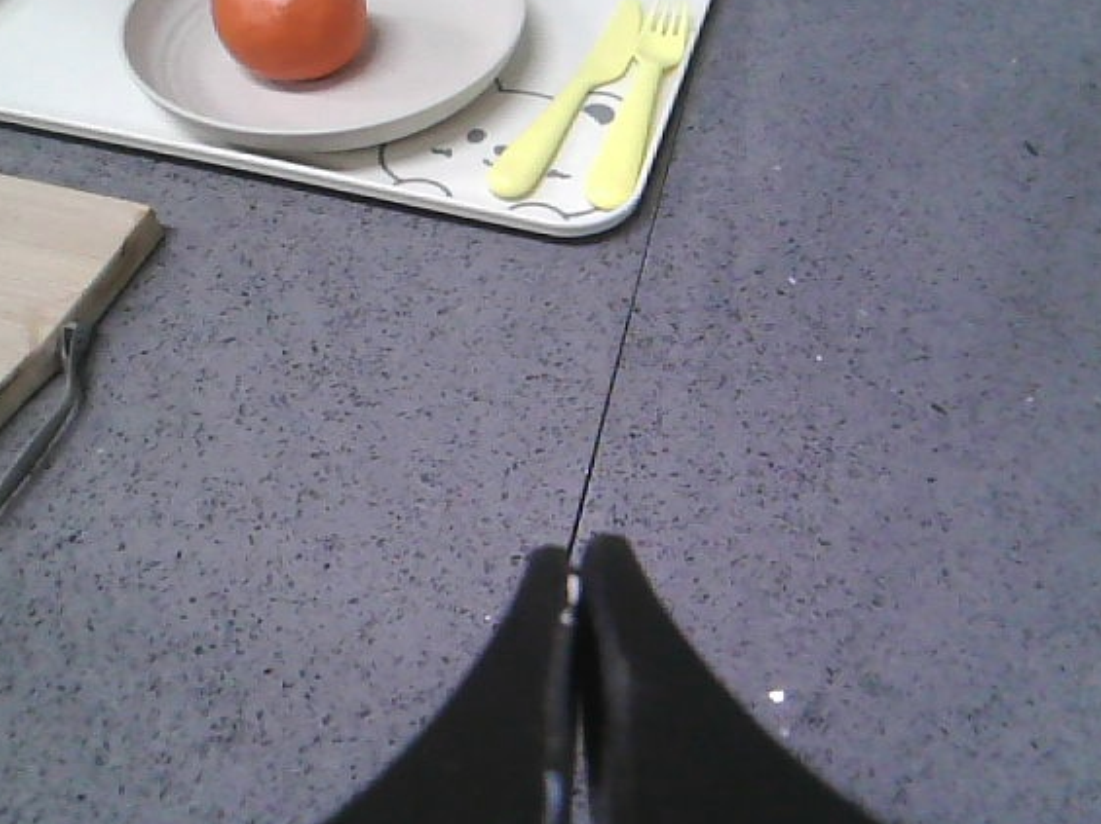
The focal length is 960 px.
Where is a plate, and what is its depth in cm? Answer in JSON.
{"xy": [447, 2], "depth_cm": 53.6}
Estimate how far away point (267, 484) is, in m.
0.344
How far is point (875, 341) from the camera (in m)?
0.391
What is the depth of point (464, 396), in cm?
36.9
